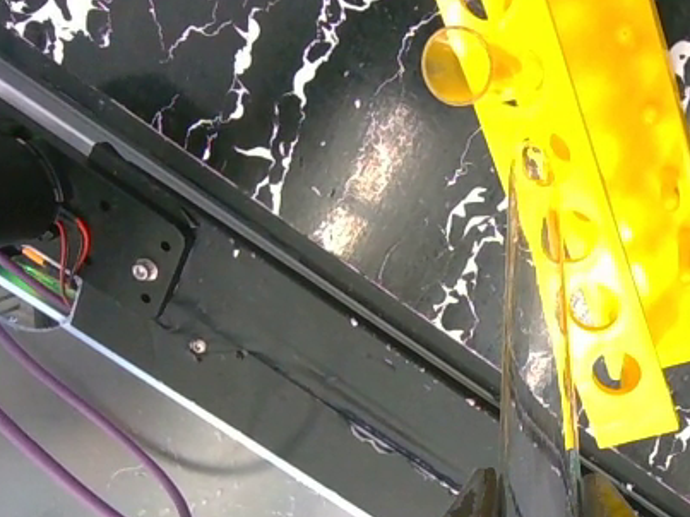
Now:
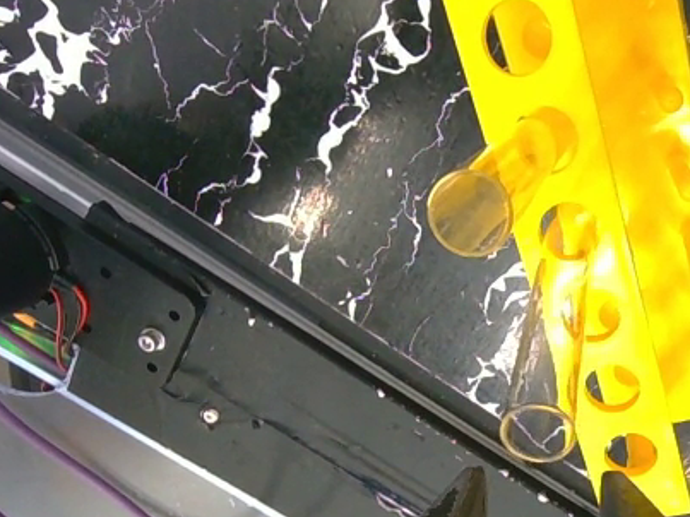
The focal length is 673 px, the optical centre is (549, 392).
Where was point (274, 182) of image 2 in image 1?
[255, 117]
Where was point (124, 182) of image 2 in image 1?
[124, 125]
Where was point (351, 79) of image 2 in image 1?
[322, 17]
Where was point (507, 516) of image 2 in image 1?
[475, 447]
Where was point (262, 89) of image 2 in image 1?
[244, 29]
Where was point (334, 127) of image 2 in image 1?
[308, 62]
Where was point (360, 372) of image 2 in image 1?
[334, 302]
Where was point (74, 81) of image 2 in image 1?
[81, 27]
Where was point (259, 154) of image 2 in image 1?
[241, 91]
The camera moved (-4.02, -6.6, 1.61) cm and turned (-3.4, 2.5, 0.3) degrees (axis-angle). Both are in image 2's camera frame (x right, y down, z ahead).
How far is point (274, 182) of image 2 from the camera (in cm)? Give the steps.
In image 1: (255, 117)
Lens distortion: small
Corrected for the turn = (255, 117) rotated by (3.4, -2.5, -0.3) degrees = (209, 65)
Shift in y = 65 − 182 = -117 px
Pixels from centre = 65 − 392 = -327 px
Depth = (focal length × move down − pixels from centre × move ahead) / shift = (673 × (-6.6) − (-327) × 1.61) / (-117) = (-4441.8 − (-526.47)) / (-117) = -3915.33 / (-117) = 33.5 cm
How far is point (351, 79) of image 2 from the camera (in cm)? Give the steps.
In image 1: (322, 17)
Lens distortion: small
Corrected for the turn = (322, 17) rotated by (3.4, -2.5, -0.3) degrees = (278, -43)
Shift in y = -43 − 79 = -122 px
Pixels from centre = -43 − 392 = -435 px
Depth = (focal length × move down − pixels from centre × move ahead) / shift = (673 × (-6.6) − (-435) × 1.61) / (-122) = (-4441.8 − (-700.35)) / (-122) = -3741.45 / (-122) = 30.7 cm
